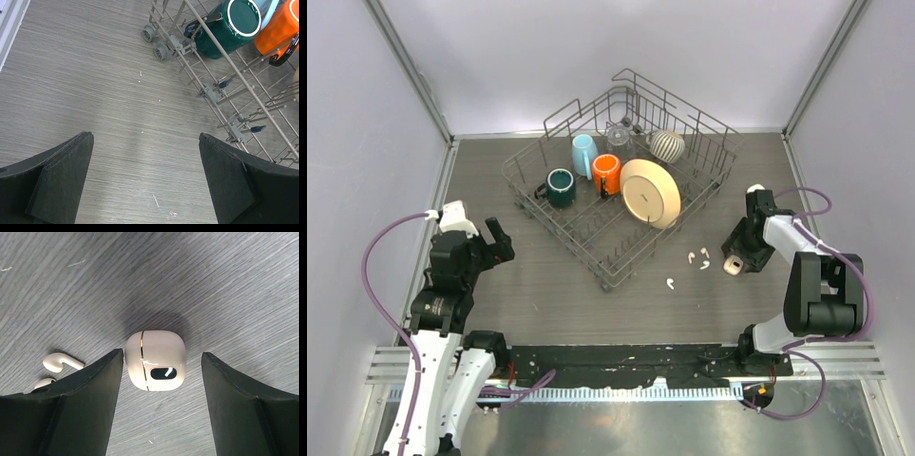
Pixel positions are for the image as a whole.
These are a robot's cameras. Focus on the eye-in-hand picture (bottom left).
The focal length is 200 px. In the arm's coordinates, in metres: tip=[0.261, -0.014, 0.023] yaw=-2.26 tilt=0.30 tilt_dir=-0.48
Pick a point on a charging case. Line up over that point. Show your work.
Charging case: pixel (155, 359)
Where the gripper would land: (161, 356)
Gap right in the image ≈ -0.003 m
Gap up in the image ≈ 0.008 m
Image right, in the arm's axes = (cos(yaw), sin(yaw)) = (cos(-2.26), sin(-2.26)) = (-0.636, -0.772)
Image up, in the arm's axes = (-sin(yaw), cos(yaw)) = (0.772, -0.636)
Move = gap right × image right + gap up × image up = -0.003 × (-0.636, -0.772) + 0.008 × (0.772, -0.636) = (0.008, -0.003) m
New position = tip + move = (0.261, -0.014) + (0.008, -0.003) = (0.269, -0.017) m
Distance to move = √(0.008² + (-0.003)²) = 0.009 m
Lined up already (within 0.02 m)? 0.009 < 0.02, so yes
